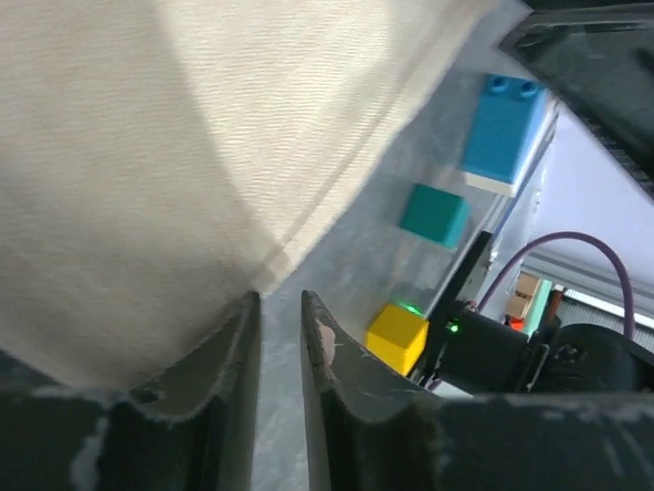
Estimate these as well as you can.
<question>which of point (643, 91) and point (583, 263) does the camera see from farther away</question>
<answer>point (583, 263)</answer>
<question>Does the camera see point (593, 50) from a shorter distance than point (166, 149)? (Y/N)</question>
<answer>N</answer>
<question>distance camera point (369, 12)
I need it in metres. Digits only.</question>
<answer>0.152</answer>
